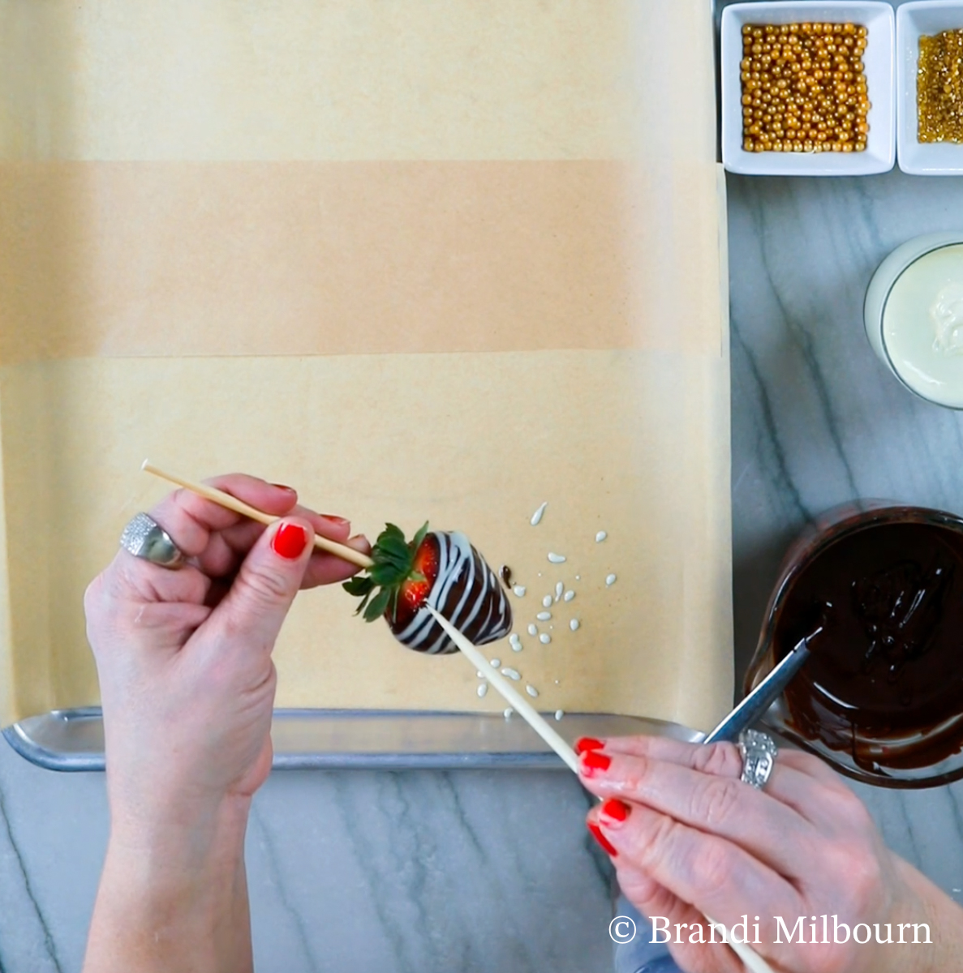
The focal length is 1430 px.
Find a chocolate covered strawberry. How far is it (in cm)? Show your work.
Pixel: (433, 585)
Edge pixels: (369, 568), (509, 617)
Size in the image = √((509 - 369)² + (617 - 568)²) = 148 px
Real size ≈ 5.1 cm
Distance = focal length × real size / size in the image = 1430 × 5.1 / 148 = 49.3 cm
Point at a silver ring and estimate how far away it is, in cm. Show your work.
Pixel: (151, 542)
Edge pixels: (126, 525), (182, 563)
Size in the image = √((182 - 126)² + (563 - 525)²) = 68 px
Real size ≈ 2.2 cm
Distance = focal length × real size / size in the image = 1430 × 2.2 / 68 = 46.3 cm
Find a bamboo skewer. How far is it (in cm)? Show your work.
Pixel: (255, 514)
Edge pixels: (140, 465), (372, 563)
Size in the image = √((372 - 140)² + (563 - 465)²) = 252 px
Real size ≈ 7.9 cm
Distance = focal length × real size / size in the image = 1430 × 7.9 / 252 = 44.8 cm
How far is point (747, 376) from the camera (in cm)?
59.1
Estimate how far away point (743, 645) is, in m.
0.593
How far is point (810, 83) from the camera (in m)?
0.559
